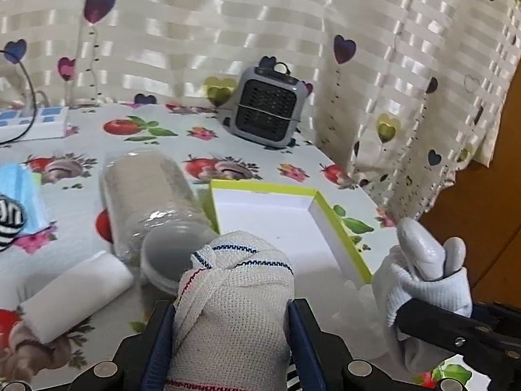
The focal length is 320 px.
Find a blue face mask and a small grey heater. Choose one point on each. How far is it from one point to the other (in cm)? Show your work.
Blue face mask: at (20, 190), depth ≈ 28.2 cm
Small grey heater: at (265, 105), depth ≈ 51.7 cm
Gap across the image ≈ 33.1 cm
Depth gap = 51.7 - 28.2 = 23.5 cm
Total distance = √(gap across the image² + depth gap²) = √(33.1² + 23.5²) = 40.6 cm
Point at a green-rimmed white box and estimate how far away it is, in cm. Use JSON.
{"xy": [272, 217], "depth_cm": 39.6}
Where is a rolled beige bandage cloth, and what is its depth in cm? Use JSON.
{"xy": [232, 330], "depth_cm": 9.9}
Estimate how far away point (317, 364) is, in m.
0.080
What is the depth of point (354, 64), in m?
0.574
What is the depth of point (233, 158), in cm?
50.3
